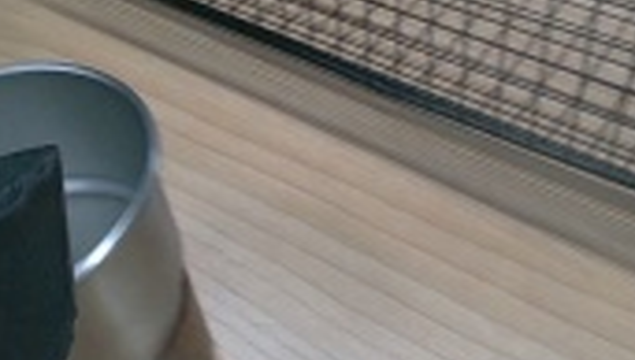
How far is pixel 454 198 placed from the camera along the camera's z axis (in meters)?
0.266

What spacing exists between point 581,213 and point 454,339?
61 millimetres

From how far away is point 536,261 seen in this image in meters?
0.246

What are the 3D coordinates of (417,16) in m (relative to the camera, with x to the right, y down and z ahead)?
(0.041, -0.066, 0.324)

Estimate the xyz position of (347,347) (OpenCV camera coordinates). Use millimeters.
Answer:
(9, 48, 234)

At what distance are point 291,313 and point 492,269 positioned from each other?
6.2 cm

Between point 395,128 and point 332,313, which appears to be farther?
point 395,128

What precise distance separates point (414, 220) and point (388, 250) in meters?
0.015

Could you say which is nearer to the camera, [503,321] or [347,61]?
[503,321]

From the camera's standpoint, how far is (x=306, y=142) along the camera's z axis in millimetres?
290

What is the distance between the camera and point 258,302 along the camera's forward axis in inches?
9.73

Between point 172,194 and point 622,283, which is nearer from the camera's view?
point 622,283

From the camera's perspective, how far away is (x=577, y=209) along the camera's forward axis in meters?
0.257

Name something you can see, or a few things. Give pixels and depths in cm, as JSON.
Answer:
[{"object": "cup", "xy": [102, 142], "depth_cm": 20.9}]

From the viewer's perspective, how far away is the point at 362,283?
24.8 centimetres

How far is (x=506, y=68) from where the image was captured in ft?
0.997

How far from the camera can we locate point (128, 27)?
13.73 inches

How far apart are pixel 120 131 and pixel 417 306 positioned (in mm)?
101
